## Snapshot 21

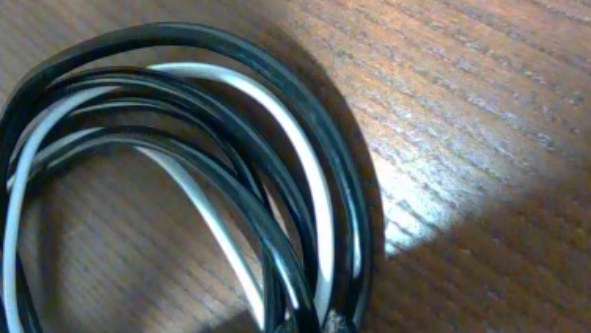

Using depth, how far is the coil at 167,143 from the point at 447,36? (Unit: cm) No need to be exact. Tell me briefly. About 6 centimeters.
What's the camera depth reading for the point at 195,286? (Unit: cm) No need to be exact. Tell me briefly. The camera is 12 centimeters from the point at 195,286.
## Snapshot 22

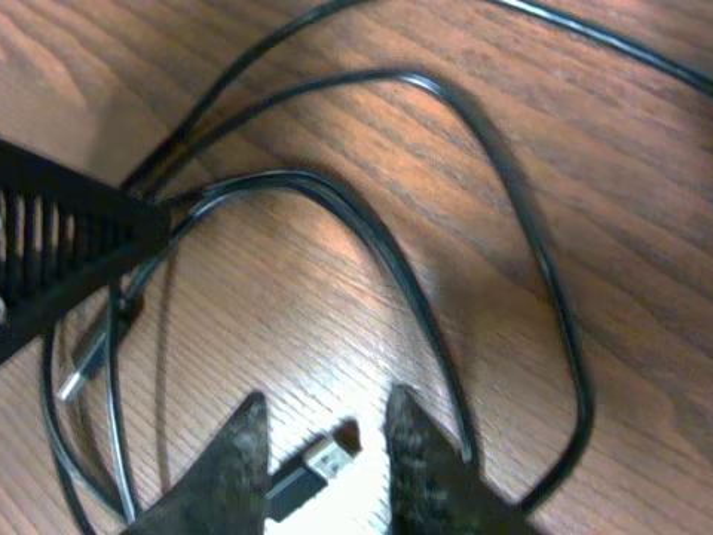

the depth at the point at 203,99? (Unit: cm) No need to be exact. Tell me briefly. Roughly 18 centimeters.
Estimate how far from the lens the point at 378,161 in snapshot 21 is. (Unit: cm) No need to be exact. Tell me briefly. Depth: 9 centimeters.
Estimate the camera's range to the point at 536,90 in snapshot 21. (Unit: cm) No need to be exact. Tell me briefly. I'd estimate 8 centimeters.
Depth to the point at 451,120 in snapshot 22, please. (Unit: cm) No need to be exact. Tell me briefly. Looks like 16 centimeters.
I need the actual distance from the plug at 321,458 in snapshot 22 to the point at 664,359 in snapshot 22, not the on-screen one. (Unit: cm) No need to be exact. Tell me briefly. Somewhere around 10 centimeters.
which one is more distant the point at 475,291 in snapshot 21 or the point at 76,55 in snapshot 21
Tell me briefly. I'd go with the point at 76,55 in snapshot 21.
